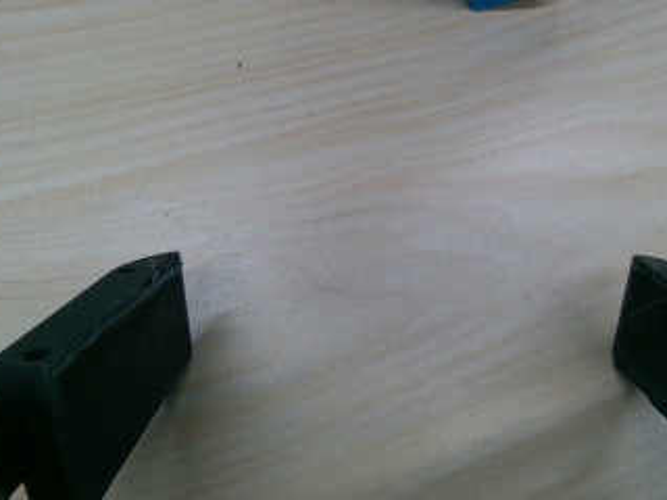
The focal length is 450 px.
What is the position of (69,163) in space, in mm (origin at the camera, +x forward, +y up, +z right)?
(126, 23, -71)

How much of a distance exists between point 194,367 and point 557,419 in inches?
2.98

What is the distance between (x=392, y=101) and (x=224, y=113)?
0.05m

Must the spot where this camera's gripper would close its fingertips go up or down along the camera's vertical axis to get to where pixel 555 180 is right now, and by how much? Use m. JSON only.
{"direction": "up", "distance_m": 0.025}

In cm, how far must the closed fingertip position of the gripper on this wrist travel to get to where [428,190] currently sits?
2.4

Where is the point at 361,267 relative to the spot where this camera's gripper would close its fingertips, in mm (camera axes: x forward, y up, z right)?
(-7, 3, -10)

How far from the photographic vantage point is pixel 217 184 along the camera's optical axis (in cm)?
11.9

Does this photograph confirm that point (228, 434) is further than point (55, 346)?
Yes

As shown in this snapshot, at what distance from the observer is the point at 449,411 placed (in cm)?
9.0

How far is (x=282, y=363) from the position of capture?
3.83 inches

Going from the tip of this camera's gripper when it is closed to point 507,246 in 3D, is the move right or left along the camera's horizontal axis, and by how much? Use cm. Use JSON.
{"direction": "right", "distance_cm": 2.5}

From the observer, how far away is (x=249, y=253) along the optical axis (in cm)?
11.0

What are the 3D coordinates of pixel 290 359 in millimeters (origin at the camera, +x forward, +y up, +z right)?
(98, -23, -9)

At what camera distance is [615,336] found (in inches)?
3.62

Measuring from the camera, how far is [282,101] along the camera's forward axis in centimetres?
13.1

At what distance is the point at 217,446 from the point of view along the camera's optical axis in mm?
91

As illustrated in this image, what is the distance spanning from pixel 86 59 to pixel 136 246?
0.238 ft

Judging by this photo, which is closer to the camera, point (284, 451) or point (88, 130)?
point (284, 451)

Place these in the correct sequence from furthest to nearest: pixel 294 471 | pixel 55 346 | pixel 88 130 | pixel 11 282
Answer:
pixel 88 130, pixel 11 282, pixel 294 471, pixel 55 346

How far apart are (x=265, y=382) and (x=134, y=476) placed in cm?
3.0

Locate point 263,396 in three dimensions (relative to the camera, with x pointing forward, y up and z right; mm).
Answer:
(94, -30, -14)

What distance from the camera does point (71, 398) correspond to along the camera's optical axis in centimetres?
5.9

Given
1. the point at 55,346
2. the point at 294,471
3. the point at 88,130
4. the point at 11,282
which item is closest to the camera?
the point at 55,346

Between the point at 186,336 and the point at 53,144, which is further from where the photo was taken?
the point at 53,144

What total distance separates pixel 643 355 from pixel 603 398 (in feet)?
0.06

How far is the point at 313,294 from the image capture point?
4.08 inches

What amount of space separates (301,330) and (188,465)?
34 millimetres
